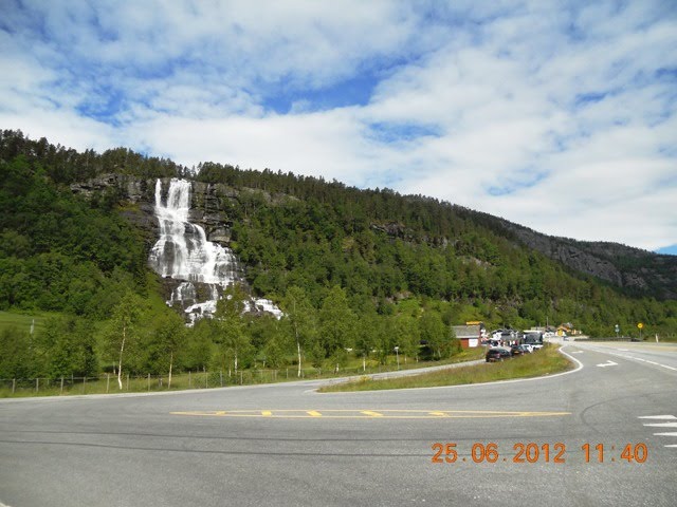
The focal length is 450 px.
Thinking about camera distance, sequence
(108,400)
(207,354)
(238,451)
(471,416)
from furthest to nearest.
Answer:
(207,354) > (108,400) > (471,416) > (238,451)

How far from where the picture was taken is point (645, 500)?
17.5 feet

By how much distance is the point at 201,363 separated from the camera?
64688 millimetres

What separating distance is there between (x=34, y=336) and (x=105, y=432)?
5530 centimetres

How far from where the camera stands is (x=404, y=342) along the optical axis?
76062 millimetres

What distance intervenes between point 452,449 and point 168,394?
2608 cm

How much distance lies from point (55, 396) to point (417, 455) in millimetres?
34764

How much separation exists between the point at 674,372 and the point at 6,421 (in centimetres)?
2631

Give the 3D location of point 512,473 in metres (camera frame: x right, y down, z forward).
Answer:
(2.51, 3.19, 6.51)

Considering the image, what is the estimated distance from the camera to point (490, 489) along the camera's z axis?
5.94m

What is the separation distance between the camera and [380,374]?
154ft

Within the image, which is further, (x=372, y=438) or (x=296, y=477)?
(x=372, y=438)

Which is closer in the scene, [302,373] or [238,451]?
[238,451]

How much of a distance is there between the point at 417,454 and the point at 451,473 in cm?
120

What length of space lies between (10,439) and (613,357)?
33687 millimetres

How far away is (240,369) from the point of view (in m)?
55.8

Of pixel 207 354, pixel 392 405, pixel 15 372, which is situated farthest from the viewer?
pixel 207 354

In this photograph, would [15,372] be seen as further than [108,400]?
Yes

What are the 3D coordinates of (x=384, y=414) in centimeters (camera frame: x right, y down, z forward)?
(128, 449, 1255)

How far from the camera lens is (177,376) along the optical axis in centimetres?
5694

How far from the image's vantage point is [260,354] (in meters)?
71.8

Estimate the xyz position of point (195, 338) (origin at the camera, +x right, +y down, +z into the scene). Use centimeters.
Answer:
(-2174, 1292, 6831)

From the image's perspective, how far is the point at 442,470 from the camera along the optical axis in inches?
269
